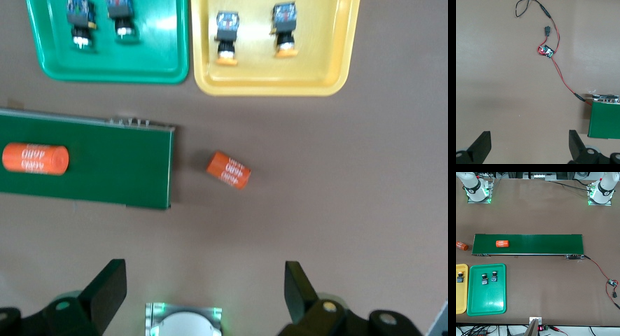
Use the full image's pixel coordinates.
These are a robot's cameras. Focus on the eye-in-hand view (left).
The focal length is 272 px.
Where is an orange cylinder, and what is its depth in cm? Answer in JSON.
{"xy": [35, 158], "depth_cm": 43.7}
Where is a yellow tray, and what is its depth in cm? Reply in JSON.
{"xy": [272, 77], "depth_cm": 49.1}
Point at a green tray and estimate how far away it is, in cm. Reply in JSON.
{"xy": [150, 59], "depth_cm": 47.7}
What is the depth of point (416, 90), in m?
0.501
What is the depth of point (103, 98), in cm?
50.1
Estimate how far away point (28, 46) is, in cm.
46.7
